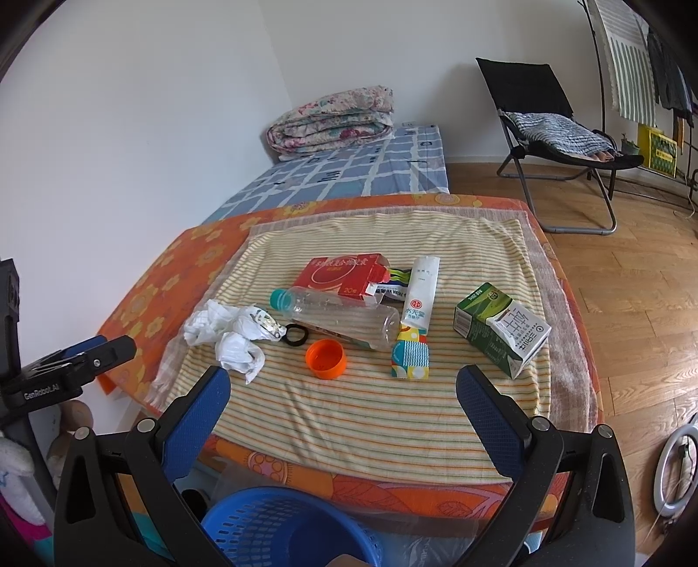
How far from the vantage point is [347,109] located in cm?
115.8

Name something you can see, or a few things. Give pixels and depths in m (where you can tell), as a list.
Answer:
- clear bottle (336, 316)
- red box (345, 275): 0.374 m

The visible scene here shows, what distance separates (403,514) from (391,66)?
1999 mm

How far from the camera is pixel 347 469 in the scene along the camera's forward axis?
0.741 ft

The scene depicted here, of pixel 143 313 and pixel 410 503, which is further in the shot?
pixel 143 313

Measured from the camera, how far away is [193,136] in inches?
36.57

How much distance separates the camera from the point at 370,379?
0.29 m

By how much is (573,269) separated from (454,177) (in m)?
0.97

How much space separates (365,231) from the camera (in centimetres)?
52.0

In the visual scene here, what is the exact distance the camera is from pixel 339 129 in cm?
128.3

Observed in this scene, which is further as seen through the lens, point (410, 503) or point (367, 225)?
point (367, 225)

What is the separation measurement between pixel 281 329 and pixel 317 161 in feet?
3.73

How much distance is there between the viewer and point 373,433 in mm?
248

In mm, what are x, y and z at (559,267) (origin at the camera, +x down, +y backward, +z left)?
(-38, -351, -372)

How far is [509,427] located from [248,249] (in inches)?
23.08

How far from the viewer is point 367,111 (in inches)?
45.68

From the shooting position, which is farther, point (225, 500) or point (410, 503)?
point (225, 500)

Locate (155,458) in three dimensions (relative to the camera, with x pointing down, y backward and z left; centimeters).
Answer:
(4.7, -4.9, 5.2)
